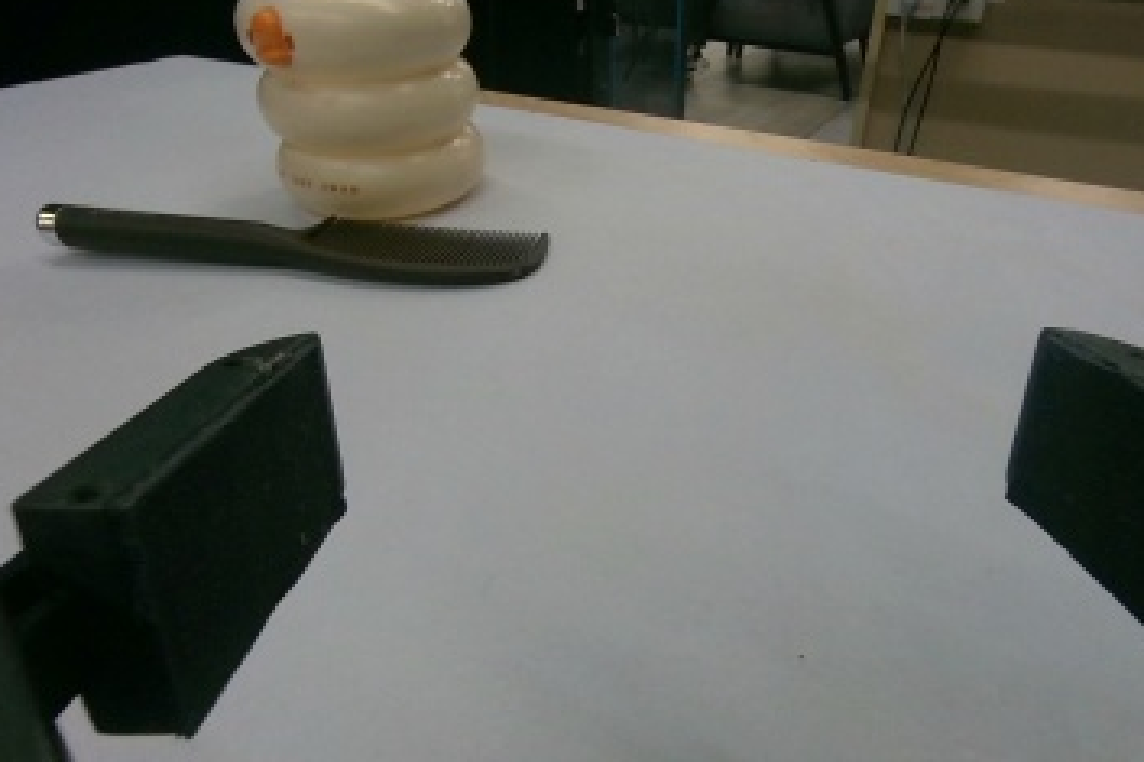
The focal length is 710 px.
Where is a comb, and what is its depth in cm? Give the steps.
Location: (296, 248)
Endpoints: (36, 226), (540, 264)
Span in pixels = sqrt((540 - 36)^2 + (264 - 226)^2) = 505 px
Real span: about 22.1 cm
Distance from the camera = focal length * real span / span in pixels = 710 * 22.1 / 505 = 31.1 cm
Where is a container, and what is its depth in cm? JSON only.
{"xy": [371, 95], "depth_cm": 30.8}
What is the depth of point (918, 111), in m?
1.41
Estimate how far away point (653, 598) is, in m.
0.17
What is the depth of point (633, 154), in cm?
43.1
